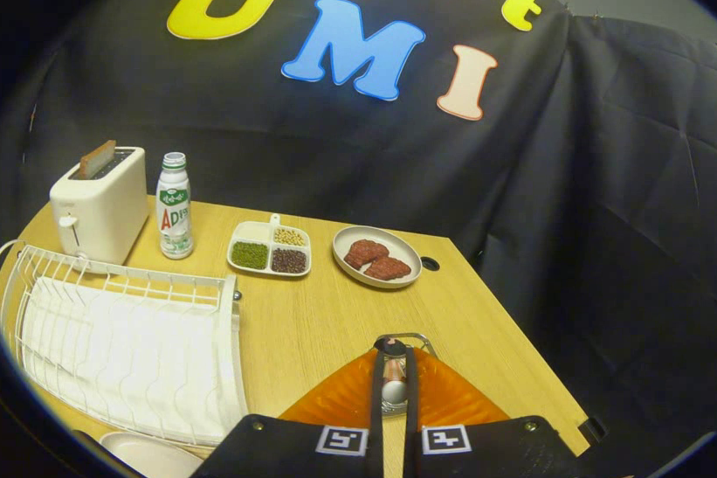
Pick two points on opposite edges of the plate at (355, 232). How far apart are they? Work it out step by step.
True span ≈ 19.6 cm
Edge pixels: (334, 236), (415, 277)
Span in pixels = √((415 - 334)² + (277 - 236)²) = 91 px
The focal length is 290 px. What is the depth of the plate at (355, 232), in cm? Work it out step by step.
Distance from the camera = focal length · true span / span in pixels = 290 · 19.6 / 91 = 62.5 cm
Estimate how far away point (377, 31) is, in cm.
56.4
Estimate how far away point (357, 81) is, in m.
0.64
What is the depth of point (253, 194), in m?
0.70
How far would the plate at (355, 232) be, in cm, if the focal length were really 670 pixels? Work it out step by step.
Distance from the camera = focal length · true span / span in pixels = 670 · 19.6 / 91 = 144.3 cm
